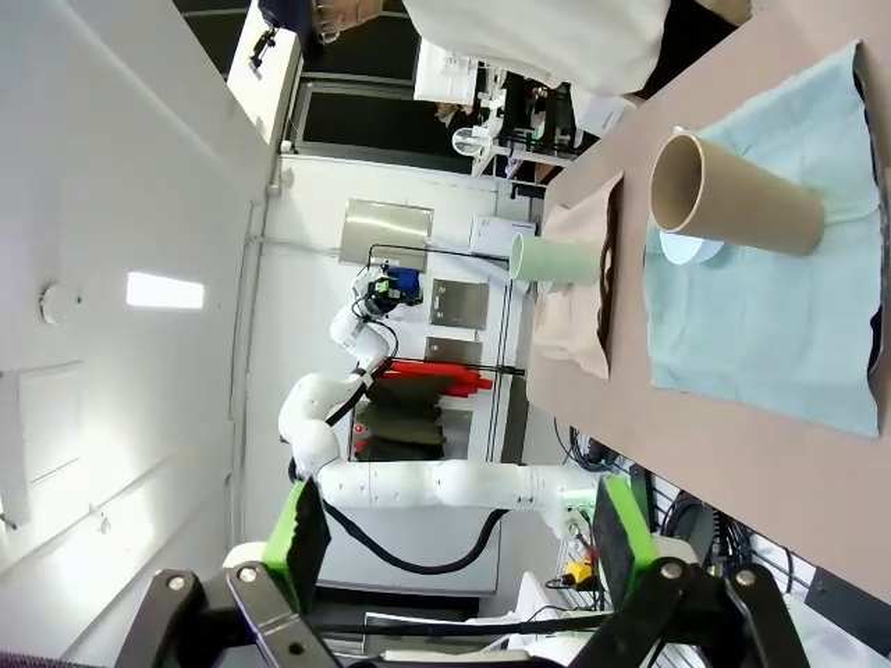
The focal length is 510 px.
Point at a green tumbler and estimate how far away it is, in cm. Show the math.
Position in the image: (546, 260)
Edge pixels: (551, 282), (556, 240)
Size in pixels = sqrt((556 - 551)^2 + (282 - 240)^2) = 42 px
Physical size ≈ 7.7 cm
Distance from the camera = focal length * physical size / size in pixels = 510 * 7.7 / 42 = 93.5 cm
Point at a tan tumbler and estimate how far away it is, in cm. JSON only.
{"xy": [710, 194], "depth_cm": 34.1}
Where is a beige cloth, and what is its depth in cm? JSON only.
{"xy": [564, 330], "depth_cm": 105.7}
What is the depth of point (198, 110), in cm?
265.0
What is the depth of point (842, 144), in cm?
33.0
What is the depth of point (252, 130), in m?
3.605
